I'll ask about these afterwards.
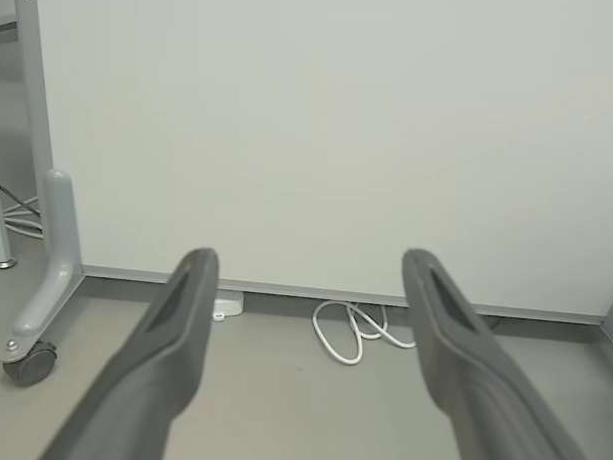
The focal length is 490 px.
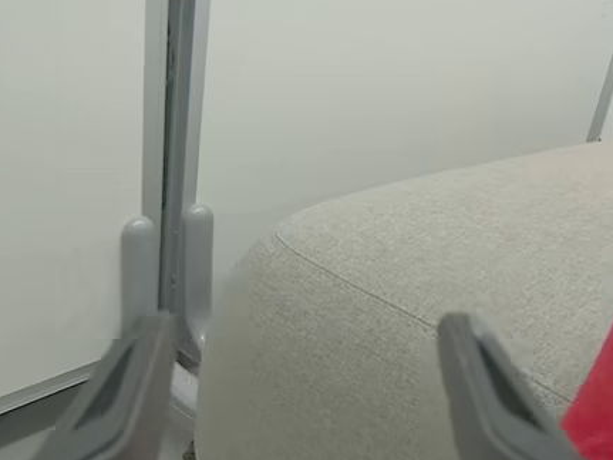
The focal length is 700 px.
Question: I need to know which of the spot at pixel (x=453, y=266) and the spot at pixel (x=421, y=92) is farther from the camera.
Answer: spot at pixel (x=421, y=92)

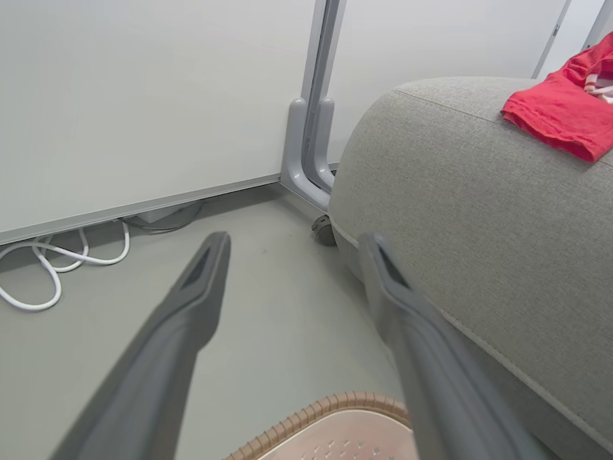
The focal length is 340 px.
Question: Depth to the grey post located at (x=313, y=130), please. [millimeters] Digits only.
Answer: 733

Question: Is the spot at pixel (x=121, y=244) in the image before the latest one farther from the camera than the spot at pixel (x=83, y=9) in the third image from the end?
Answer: Yes

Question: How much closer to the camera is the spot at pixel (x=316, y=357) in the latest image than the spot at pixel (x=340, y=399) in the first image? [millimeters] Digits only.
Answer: 253

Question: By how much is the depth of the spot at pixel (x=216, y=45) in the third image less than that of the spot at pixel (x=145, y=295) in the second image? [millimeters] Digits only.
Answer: 269

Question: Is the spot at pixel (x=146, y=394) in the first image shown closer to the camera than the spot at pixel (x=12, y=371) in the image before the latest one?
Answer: Yes

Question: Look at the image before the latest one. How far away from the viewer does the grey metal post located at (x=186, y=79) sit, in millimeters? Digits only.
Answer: 725

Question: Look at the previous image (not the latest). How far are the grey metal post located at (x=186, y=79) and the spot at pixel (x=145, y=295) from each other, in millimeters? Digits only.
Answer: 239

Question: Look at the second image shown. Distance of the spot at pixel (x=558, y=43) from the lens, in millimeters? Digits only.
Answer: 1255

